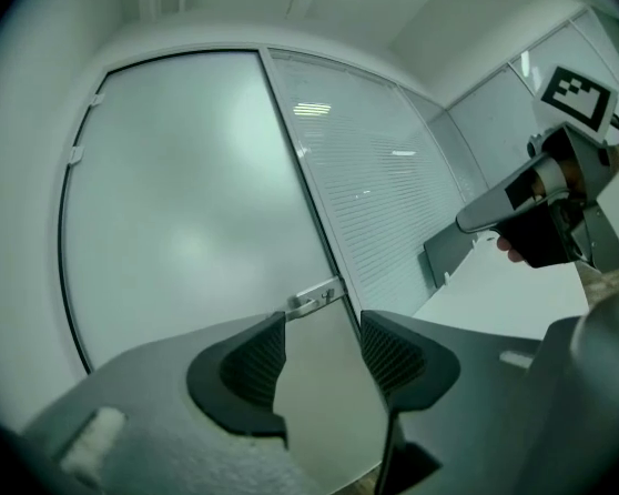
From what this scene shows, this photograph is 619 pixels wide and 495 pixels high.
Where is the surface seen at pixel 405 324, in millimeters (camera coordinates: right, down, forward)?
(43, 36, 67)

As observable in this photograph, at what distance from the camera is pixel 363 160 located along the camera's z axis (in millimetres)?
661

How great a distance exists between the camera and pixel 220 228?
42.4 cm

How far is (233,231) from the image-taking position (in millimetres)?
435

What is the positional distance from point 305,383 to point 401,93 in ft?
6.689

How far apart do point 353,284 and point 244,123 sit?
2.207 ft

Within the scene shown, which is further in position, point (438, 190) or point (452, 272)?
point (438, 190)

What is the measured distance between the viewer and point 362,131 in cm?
69.6

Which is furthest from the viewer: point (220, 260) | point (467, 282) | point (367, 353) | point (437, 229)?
point (437, 229)

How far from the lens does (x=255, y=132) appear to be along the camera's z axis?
50.0 cm

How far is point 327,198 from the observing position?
549mm

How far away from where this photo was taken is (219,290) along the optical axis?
15.75 inches

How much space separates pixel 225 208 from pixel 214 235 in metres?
0.083

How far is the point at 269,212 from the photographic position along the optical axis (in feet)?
1.573

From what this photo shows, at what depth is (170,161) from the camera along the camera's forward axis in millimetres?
386

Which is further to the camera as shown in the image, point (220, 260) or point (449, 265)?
point (449, 265)

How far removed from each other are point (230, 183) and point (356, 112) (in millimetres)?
767

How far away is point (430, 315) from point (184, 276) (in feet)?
2.642

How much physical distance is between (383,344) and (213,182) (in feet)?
1.744

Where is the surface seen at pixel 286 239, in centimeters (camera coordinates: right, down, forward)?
(-6.7, -2.4, 48.7)

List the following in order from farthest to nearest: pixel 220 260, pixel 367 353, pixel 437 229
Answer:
pixel 437 229 → pixel 220 260 → pixel 367 353

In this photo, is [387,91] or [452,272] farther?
[387,91]

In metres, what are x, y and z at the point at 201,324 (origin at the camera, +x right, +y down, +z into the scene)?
(-0.270, 0.197, 0.368)
